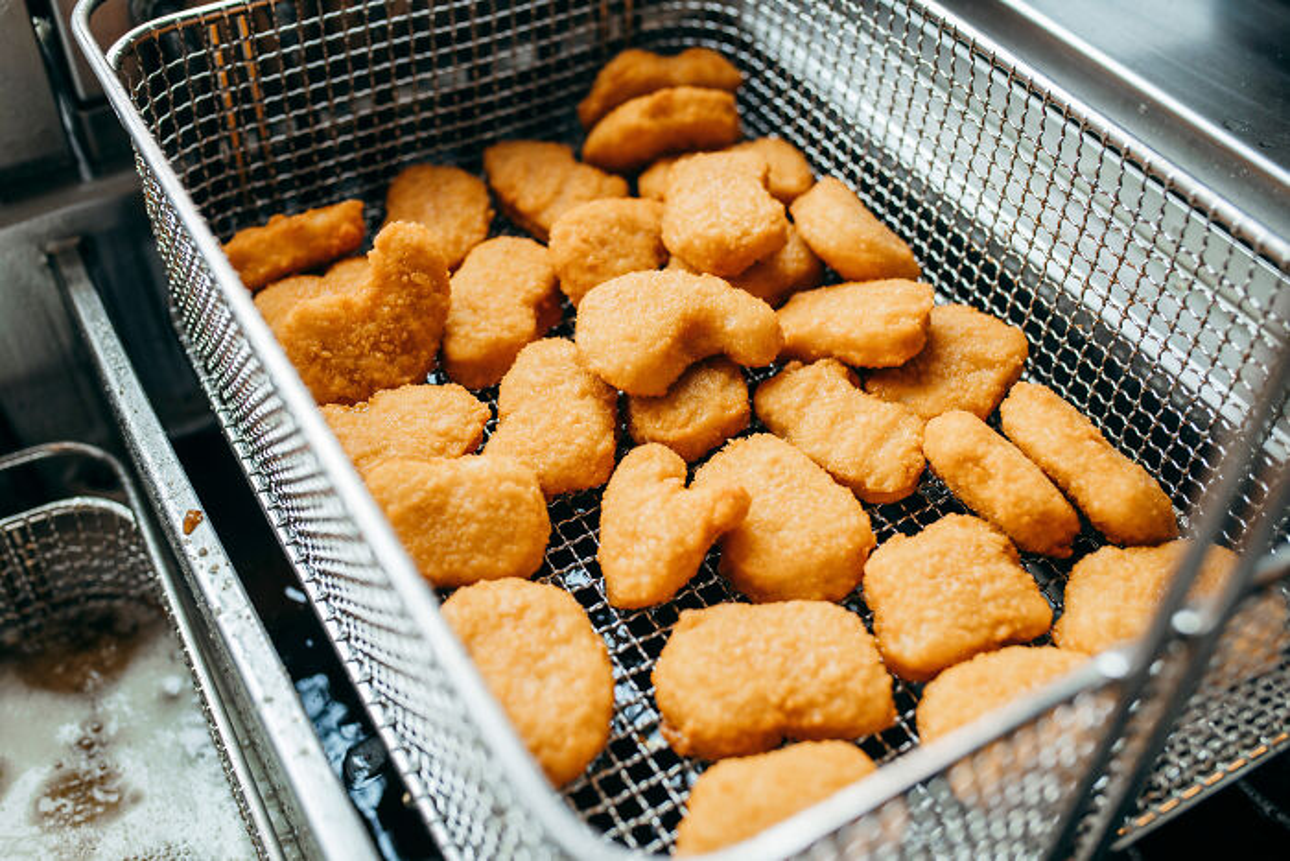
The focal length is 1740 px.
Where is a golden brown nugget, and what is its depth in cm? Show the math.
Position in the image: (769, 679)
Endpoints: (655, 686), (885, 672)
Size in pixels = √((885 − 655)² + (686 − 672)²) = 230 px
Actual size ≈ 5.0 cm
Depth = focal length × actual size ÷ size in pixels = 1740 × 5.0 ÷ 230 = 37.8 cm
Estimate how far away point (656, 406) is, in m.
0.436
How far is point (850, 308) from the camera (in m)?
0.449
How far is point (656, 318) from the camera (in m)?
0.425
